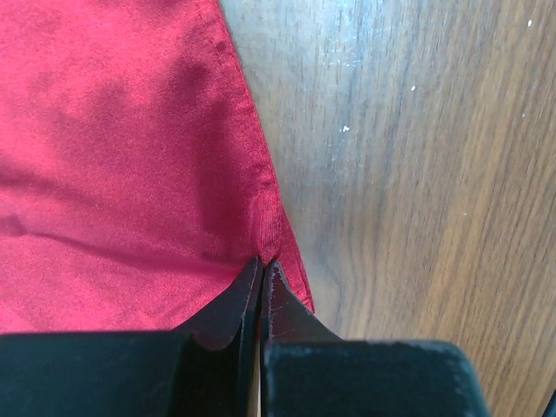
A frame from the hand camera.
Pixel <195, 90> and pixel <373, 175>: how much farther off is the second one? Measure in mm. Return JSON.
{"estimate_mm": 22}

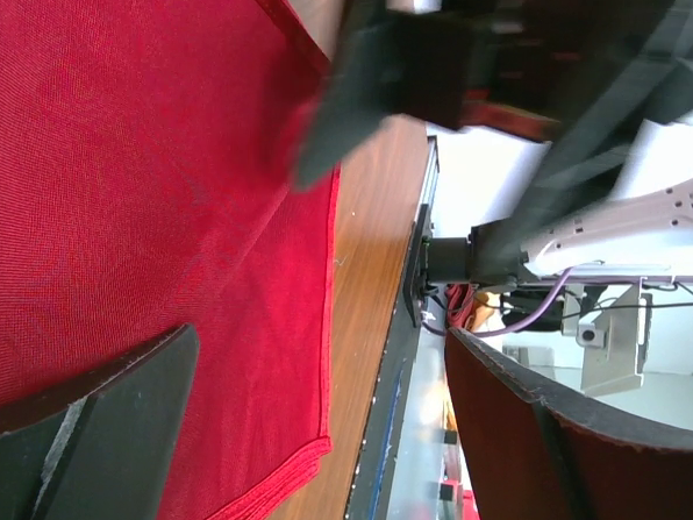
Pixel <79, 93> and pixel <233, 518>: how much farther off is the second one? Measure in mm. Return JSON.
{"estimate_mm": 67}

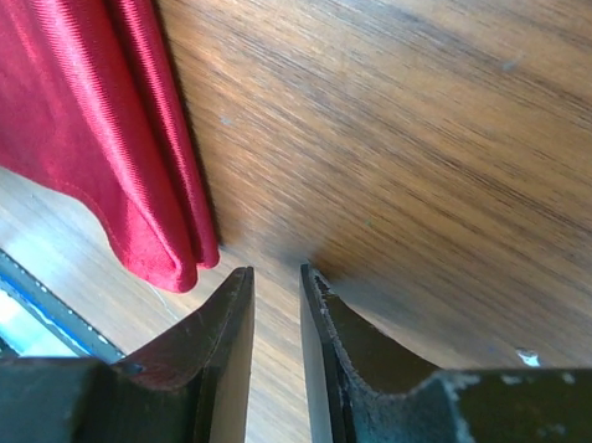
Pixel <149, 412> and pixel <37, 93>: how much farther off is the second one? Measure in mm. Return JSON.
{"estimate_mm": 127}

